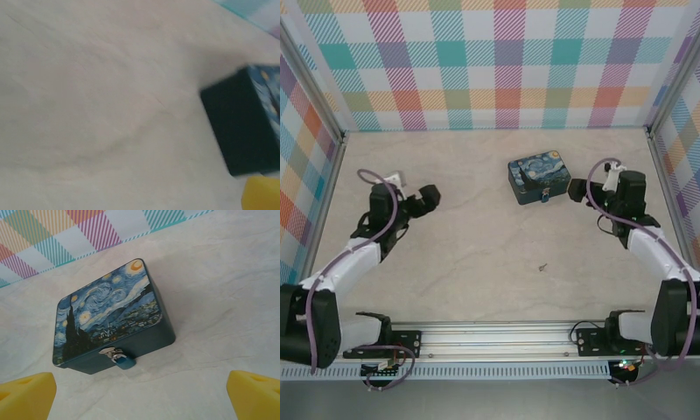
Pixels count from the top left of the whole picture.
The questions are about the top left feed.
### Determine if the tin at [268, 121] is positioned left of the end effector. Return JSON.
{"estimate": false}

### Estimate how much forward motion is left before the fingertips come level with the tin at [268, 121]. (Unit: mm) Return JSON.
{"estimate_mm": 188}

